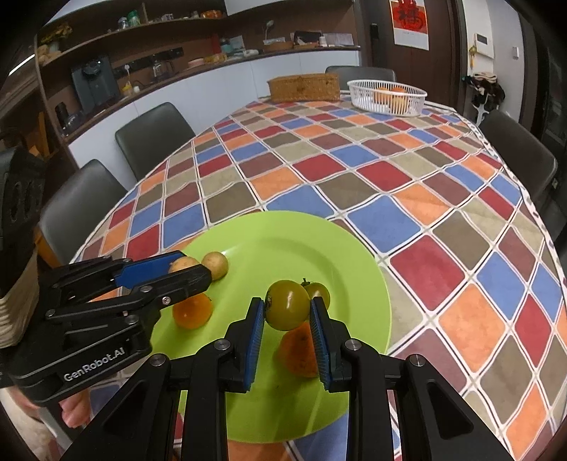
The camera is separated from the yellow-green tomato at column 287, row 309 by 10.9cm.
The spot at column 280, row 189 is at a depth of 30.4cm.
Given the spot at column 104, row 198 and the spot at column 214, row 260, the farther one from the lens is the spot at column 104, row 198.
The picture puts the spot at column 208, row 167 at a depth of 40.3cm.
